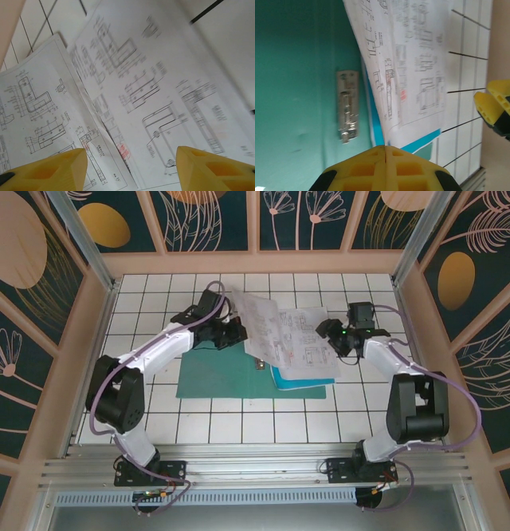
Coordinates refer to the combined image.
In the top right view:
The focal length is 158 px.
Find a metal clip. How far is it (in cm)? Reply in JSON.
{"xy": [347, 105], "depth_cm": 22.3}
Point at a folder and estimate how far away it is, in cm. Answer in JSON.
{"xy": [376, 129], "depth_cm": 26.0}
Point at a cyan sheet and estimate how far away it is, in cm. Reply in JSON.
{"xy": [422, 142], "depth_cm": 34.3}
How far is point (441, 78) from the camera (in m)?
0.371
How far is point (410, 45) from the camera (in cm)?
29.3
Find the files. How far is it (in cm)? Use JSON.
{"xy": [414, 59], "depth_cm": 30.4}
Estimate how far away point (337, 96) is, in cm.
21.3
